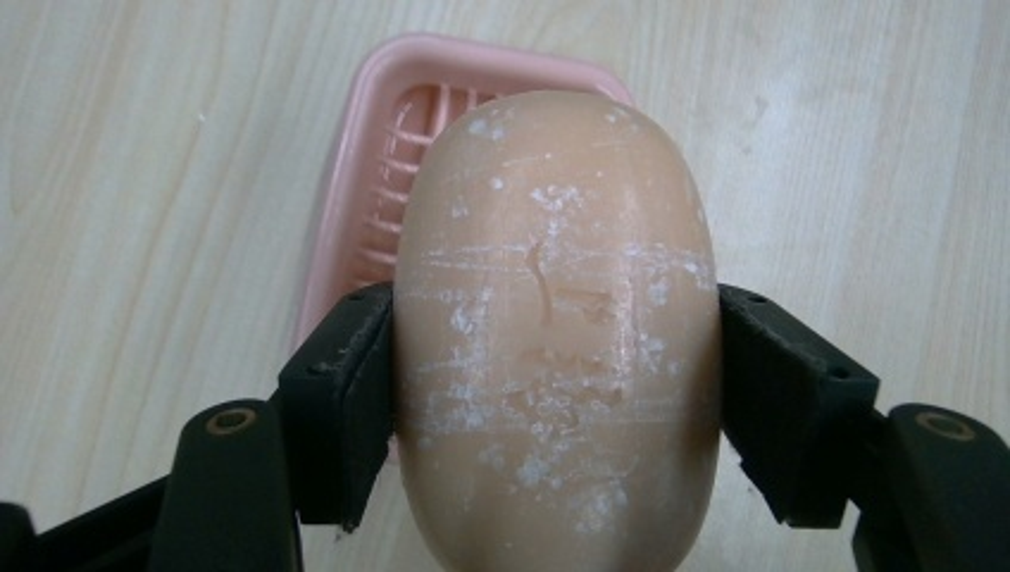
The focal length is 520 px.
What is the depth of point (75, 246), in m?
0.181
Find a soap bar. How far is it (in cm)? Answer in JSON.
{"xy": [556, 303], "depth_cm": 7.3}
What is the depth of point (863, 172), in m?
0.179
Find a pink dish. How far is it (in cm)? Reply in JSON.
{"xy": [429, 77], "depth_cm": 16.1}
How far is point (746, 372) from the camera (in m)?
0.082
